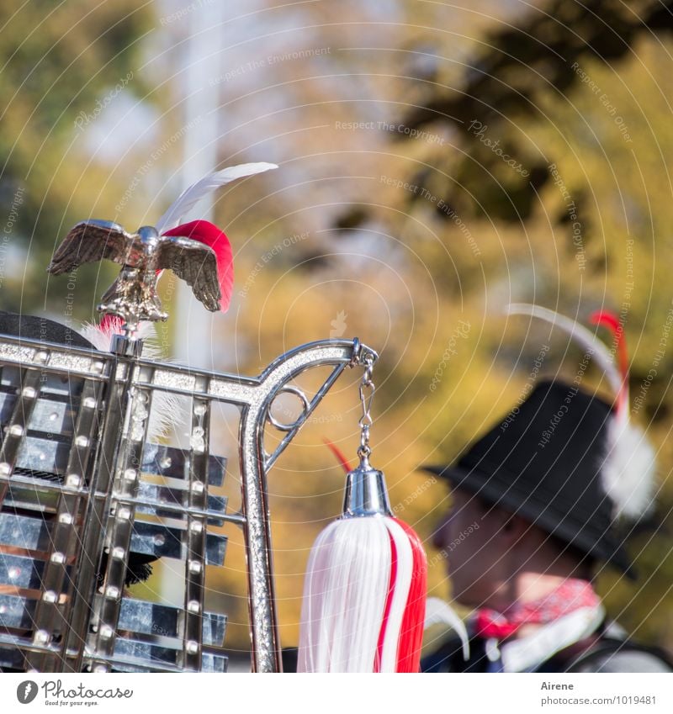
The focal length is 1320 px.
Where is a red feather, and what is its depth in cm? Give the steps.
Position in the image: (620, 351)
Endpoints: (606, 310), (627, 408)
Apparent span = sqrt((627 - 606)^2 + (408 - 310)^2) = 100 px
Actual span: about 12.2 cm
Depth = focal length * actual span / apparent span = 1320 * 12.2 / 100 = 161.0 cm
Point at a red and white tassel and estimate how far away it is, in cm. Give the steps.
Position in the image: (363, 586)
Endpoints: (358, 670), (367, 460)
Apparent span = sqrt((367 - 358)^2 + (670 - 460)^2) = 210 px
Actual span: about 19.7 cm
Depth = focal length * actual span / apparent span = 1320 * 19.7 / 210 = 123.8 cm
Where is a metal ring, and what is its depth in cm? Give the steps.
Position in the image: (299, 418)
Endpoints: (280, 430), (299, 388)
Apparent span = sqrt((299 - 280)^2 + (430 - 388)^2) = 46 px
Actual span: about 4.3 cm
Depth = focal length * actual span / apparent span = 1320 * 4.3 / 46 = 123.4 cm
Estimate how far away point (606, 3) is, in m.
1.76
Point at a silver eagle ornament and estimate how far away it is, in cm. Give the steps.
Position in the image: (140, 267)
Endpoints: (57, 248), (219, 285)
Apparent span = sqrt((219 - 57)^2 + (285 - 248)^2) = 166 px
Actual span: about 15.1 cm
Depth = focal length * actual span / apparent span = 1320 * 15.1 / 166 = 120.1 cm
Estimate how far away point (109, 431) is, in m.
1.20
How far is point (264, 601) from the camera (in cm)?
120.4
